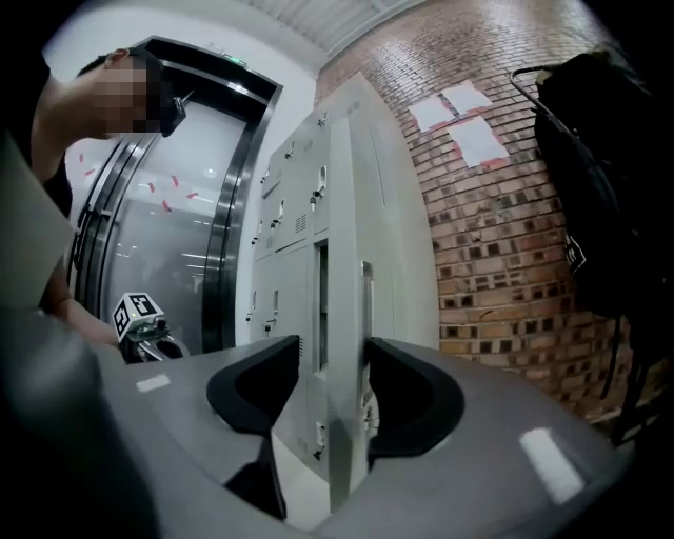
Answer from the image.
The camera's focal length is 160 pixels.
Depth-wise, of the point at column 214, row 219 and the point at column 460, row 352, the nearer is the point at column 460, row 352.
From the point at column 265, row 303 to the point at column 458, row 242 it is 904 millimetres.
The z-distance from the camera to the point at column 438, row 316 is 567 millimetres.
The direct distance between the point at column 236, row 138 and the point at column 438, row 316 works out to 2027 millimetres.
